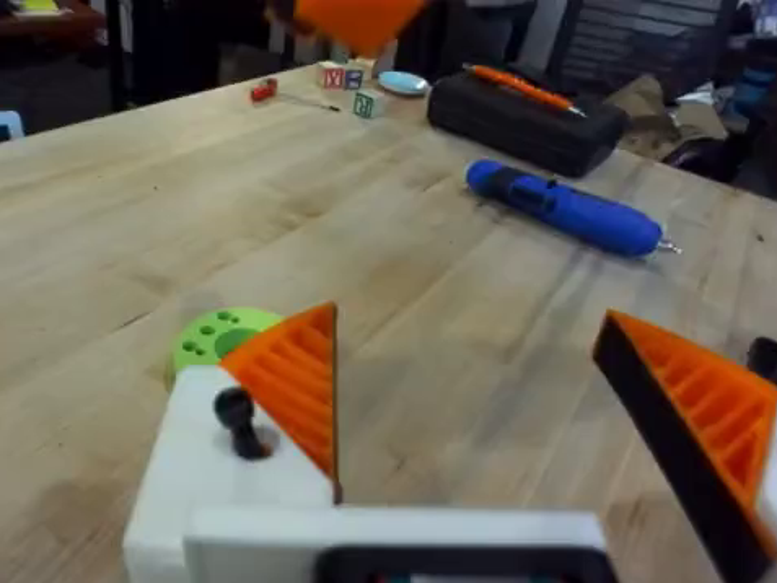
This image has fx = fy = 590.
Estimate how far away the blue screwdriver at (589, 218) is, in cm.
62.1
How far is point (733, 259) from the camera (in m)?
0.63
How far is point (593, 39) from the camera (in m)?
1.70
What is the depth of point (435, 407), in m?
0.39
